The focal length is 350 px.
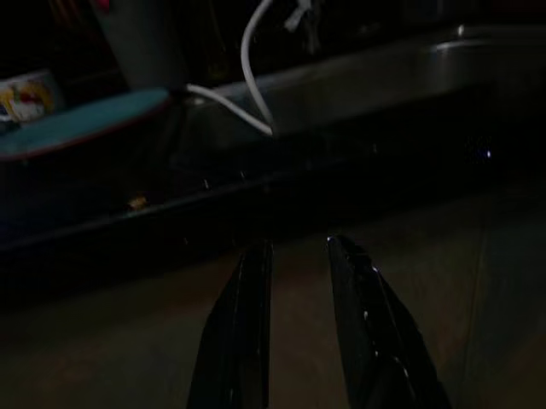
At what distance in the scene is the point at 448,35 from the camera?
64.9 cm

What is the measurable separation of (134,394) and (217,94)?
0.478m

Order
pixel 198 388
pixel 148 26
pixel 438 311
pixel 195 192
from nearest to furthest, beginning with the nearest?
pixel 198 388, pixel 195 192, pixel 438 311, pixel 148 26

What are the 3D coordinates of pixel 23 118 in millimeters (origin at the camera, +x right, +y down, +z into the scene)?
(-398, -132, 543)

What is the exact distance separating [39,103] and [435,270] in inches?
23.84

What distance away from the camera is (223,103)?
61.8cm

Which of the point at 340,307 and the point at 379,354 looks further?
the point at 340,307

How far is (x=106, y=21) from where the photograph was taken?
1.745 feet

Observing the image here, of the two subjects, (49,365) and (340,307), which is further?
(49,365)

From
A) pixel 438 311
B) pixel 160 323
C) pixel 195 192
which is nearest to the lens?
pixel 195 192

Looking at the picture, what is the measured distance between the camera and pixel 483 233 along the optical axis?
28.9cm

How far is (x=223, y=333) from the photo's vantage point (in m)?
0.071

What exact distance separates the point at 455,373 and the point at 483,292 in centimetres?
12.8

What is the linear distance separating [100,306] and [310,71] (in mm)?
539

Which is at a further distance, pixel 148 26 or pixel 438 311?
pixel 148 26

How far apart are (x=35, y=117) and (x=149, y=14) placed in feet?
0.795

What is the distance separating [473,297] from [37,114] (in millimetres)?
648

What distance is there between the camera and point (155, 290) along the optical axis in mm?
271

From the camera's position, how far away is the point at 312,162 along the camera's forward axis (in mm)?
220

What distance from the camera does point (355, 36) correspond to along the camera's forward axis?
26.86 inches

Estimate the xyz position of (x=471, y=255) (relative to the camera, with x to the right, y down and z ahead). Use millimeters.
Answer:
(169, 45, 300)

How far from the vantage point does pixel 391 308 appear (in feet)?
0.251

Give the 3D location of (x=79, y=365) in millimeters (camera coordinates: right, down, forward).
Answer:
(-173, 143, 302)
